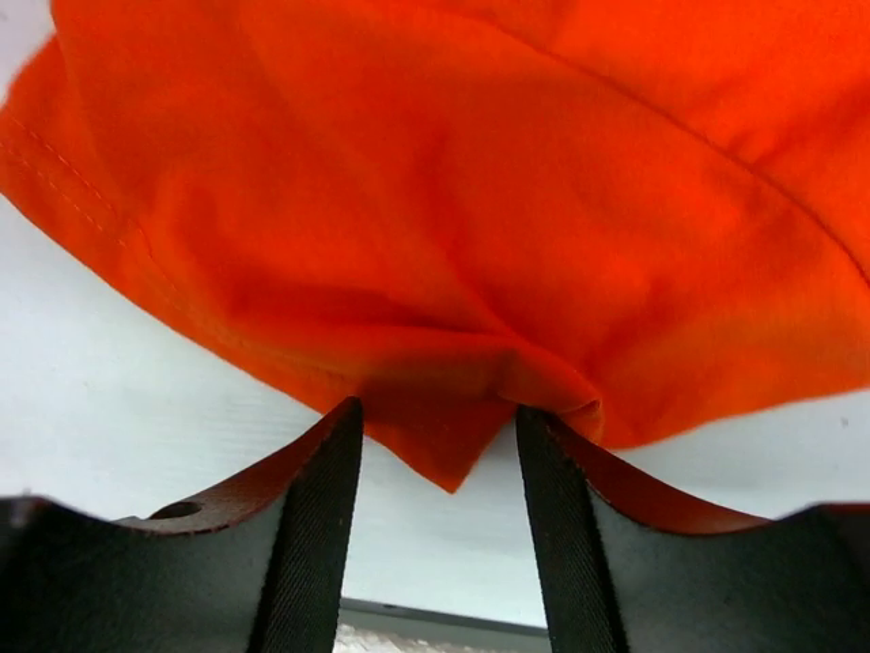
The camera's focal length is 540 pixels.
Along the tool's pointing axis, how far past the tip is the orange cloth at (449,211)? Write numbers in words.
two centimetres
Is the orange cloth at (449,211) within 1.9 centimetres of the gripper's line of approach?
no
